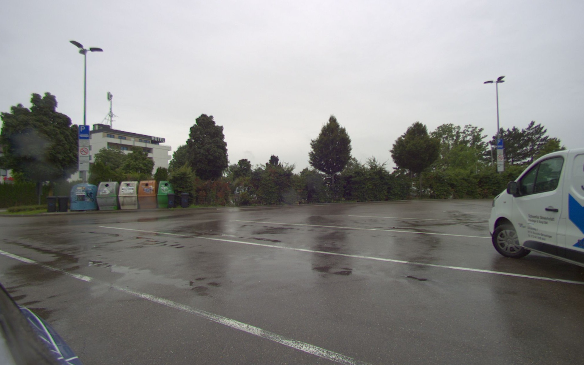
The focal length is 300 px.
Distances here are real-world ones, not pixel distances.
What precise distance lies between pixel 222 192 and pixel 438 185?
56.7ft

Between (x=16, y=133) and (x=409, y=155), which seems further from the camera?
(x=409, y=155)

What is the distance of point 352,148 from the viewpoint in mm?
23133

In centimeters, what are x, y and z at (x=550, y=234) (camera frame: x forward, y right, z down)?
(497, 430, 84)

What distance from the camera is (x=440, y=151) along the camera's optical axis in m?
24.3

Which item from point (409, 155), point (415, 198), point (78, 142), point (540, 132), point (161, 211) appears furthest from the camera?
point (540, 132)

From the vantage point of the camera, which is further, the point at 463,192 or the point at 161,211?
the point at 463,192

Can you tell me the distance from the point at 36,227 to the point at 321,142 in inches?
669

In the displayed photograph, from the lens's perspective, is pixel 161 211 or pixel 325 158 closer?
pixel 161 211

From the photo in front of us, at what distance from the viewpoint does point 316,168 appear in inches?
918

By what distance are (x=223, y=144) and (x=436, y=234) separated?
59.5ft

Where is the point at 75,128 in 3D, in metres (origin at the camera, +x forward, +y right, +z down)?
(22.35, -15.58, -3.77)

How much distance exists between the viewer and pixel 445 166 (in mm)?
50646

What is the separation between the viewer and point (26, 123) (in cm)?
1857

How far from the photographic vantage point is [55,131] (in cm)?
1961

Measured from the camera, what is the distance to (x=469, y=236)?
807 centimetres

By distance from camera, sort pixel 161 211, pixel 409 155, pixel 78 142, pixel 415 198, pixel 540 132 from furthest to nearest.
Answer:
pixel 540 132 → pixel 409 155 → pixel 415 198 → pixel 78 142 → pixel 161 211

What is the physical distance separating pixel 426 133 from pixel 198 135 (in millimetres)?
18364

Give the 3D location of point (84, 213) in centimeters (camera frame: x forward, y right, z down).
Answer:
(1769, -1184, 180)

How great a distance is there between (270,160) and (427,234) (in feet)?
179

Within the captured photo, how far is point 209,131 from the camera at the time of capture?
77.8 feet

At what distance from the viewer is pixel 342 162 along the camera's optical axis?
22586mm

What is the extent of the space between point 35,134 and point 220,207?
12.1 meters
